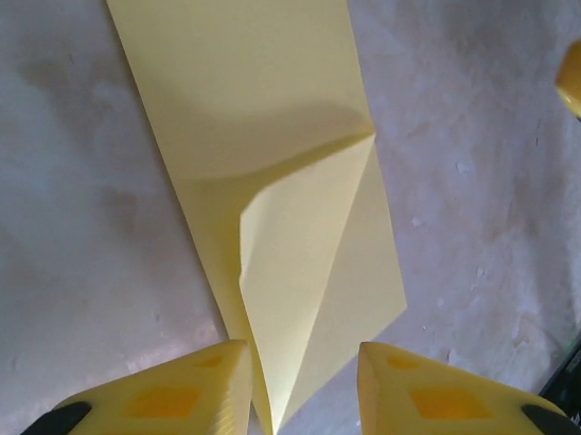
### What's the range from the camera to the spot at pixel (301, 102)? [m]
Looks like 0.157 m.

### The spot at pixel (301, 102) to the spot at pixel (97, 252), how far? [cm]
8.9 cm or so.

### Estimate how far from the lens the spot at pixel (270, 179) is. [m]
Its depth is about 0.145 m.

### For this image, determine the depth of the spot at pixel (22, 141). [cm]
Looks like 10.2 cm.

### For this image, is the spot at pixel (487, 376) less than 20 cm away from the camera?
no

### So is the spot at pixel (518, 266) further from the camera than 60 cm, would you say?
no

